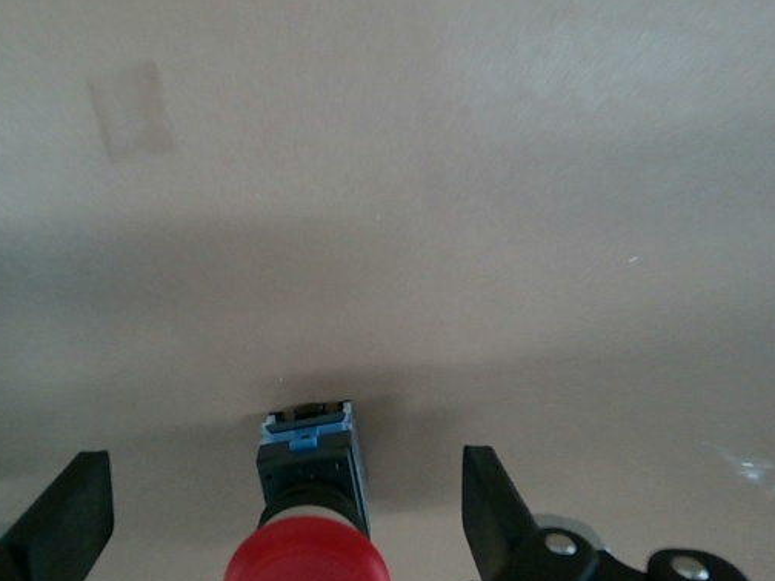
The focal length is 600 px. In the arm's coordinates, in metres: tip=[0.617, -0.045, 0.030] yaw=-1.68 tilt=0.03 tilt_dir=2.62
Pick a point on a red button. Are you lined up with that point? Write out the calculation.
Red button: at (300, 557)
Going straight down, the gripper lands at: (290, 462)
Gap right in the picture ≈ 0.005 m
Gap up in the picture ≈ -0.006 m
Picture right, in the arm's axes = (cos(yaw), sin(yaw)) = (cos(-1.68), sin(-1.68)) = (-0.109, -0.994)
Picture up, in the arm's axes = (-sin(yaw), cos(yaw)) = (0.994, -0.109)
Move = gap right × picture right + gap up × picture up = 0.005 × (-0.109, -0.994) + (-0.006) × (0.994, -0.109) = (-0.007, -0.004) m
New position = tip + move = (0.617, -0.045) + (-0.007, -0.004) = (0.610, -0.049) m
Distance to move = √((-0.007)² + (-0.004)²) = 0.008 m
Lined up (within 0.02 m)? 0.008 < 0.02, so yes
